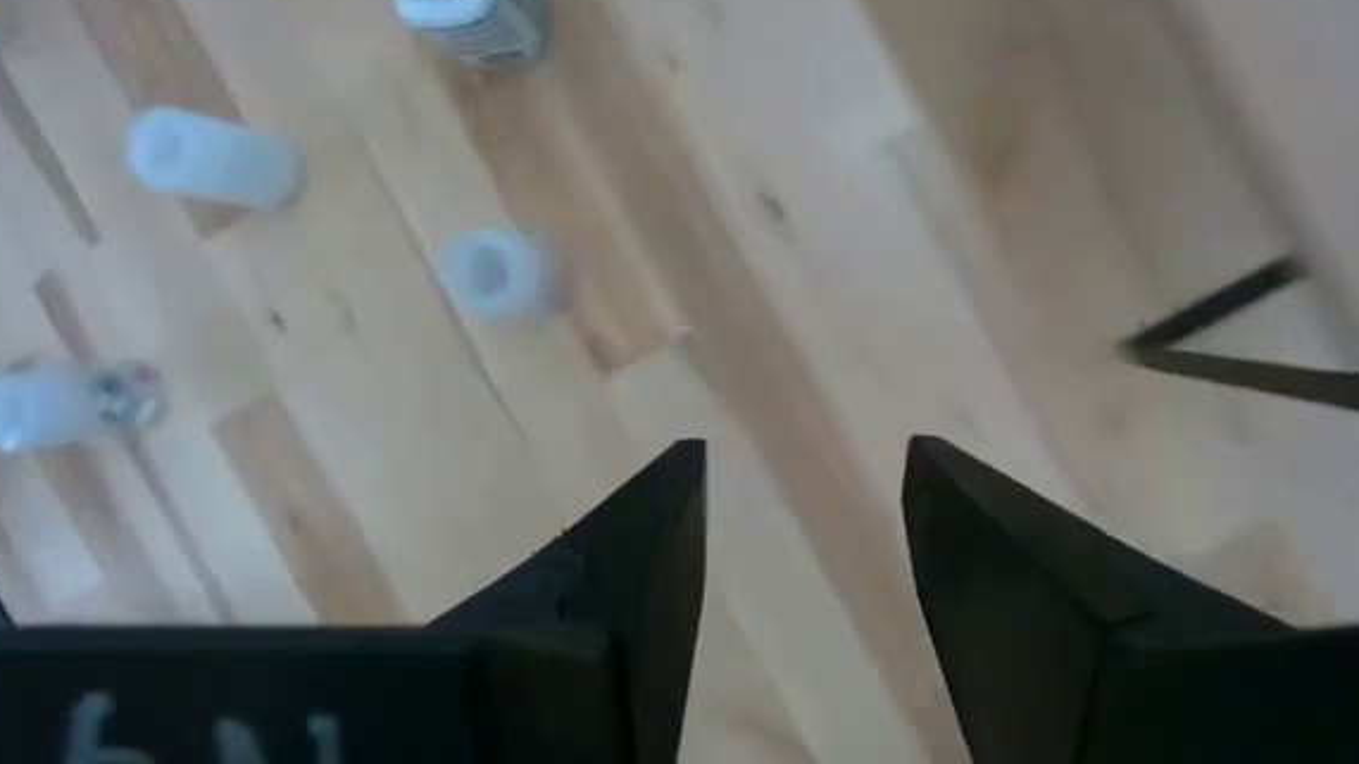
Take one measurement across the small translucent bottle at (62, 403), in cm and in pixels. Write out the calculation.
Actual size ≈ 3.6 cm
Opposite edges: (57, 365), (68, 443)
Size in pixels = √((68 - 57)² + (443 - 365)²) = 79 px
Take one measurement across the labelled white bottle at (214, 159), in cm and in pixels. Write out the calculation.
Actual size ≈ 3.1 cm
Opposite edges: (208, 197), (222, 120)
Size in pixels = √((222 - 208)² + (197 - 120)²) = 78 px
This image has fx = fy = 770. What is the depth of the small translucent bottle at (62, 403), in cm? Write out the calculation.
Depth = focal length · actual size / size in pixels = 770 · 3.6 / 79 = 35.1 cm
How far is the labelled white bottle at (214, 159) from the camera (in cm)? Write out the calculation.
Depth = focal length · actual size / size in pixels = 770 · 3.1 / 78 = 30.6 cm
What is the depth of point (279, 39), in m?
0.341
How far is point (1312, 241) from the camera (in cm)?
30.6
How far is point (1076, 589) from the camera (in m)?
0.063
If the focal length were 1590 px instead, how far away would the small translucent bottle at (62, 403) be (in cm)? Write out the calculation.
Depth = focal length · actual size / size in pixels = 1590 · 3.6 / 79 = 72.5 cm
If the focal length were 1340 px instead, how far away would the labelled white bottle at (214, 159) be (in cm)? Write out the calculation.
Depth = focal length · actual size / size in pixels = 1340 · 3.1 / 78 = 53.3 cm
